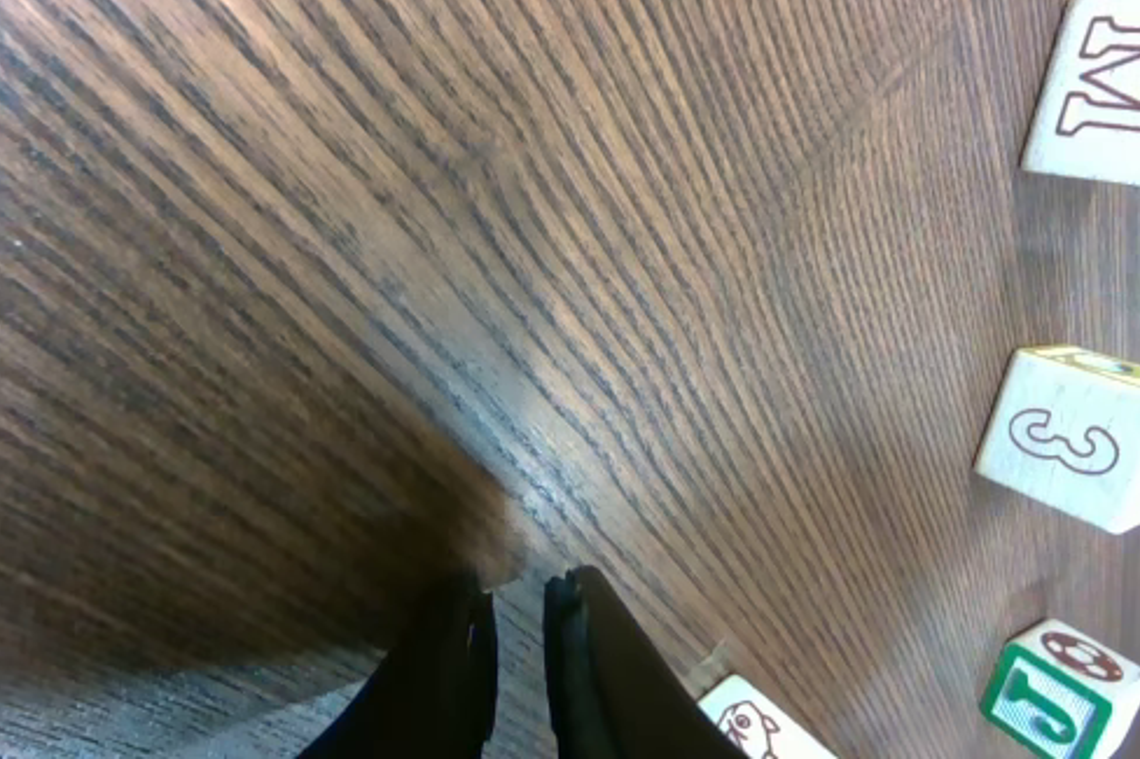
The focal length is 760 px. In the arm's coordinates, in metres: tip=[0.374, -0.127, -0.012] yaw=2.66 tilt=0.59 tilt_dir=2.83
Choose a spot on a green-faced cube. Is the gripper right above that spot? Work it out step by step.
Green-faced cube: at (1066, 692)
Spot straight below the gripper: (496, 583)
Gap right in the picture ≈ 0.186 m
Gap up in the picture ≈ -0.109 m
Picture right, in the arm's axes = (cos(yaw), sin(yaw)) = (cos(2.66), sin(2.66)) = (-0.886, 0.463)
Picture up, in the arm's axes = (-sin(yaw), cos(yaw)) = (-0.463, -0.886)
Move = gap right · picture right + gap up · picture up = 0.186 · (-0.886, 0.463) + (-0.109) · (-0.463, -0.886) = (-0.114, 0.183) m
Target = tip + move = (0.374, -0.127) + (-0.114, 0.183) = (0.260, 0.056) m
Length of the move = √((-0.114)² + 0.183²) = 0.216 m
Lined up (within 0.02 m)? 0.216 ≥ 0.02, so no
